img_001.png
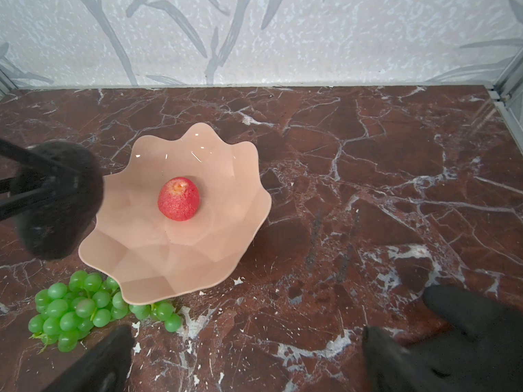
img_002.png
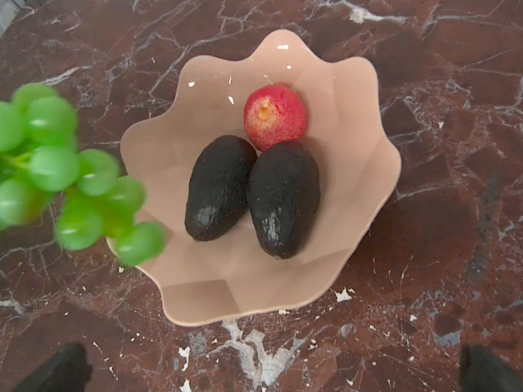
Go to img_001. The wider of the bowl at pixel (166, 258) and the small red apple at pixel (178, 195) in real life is the bowl.
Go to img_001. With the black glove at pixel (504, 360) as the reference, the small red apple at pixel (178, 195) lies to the left in the picture.
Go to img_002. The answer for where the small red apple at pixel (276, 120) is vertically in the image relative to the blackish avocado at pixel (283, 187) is up.
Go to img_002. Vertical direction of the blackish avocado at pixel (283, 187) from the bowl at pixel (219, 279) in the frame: up
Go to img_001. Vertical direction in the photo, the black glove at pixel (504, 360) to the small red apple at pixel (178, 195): up.
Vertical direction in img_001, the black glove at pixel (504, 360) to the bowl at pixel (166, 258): up.
